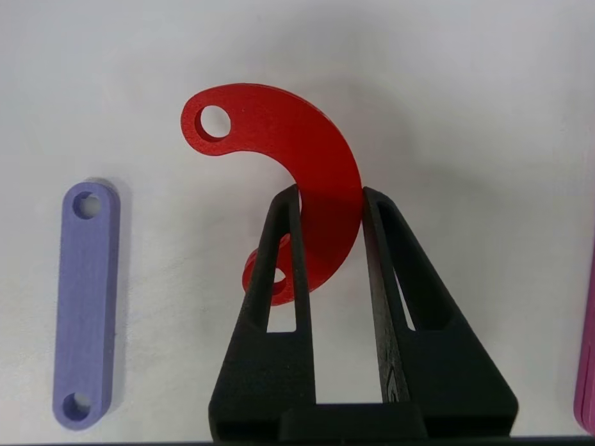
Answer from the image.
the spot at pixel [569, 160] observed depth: 15 cm.
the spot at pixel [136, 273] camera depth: 16 cm.
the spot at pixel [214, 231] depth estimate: 16 cm.
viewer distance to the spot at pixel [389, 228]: 11 cm.
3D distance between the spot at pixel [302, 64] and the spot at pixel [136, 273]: 10 cm.
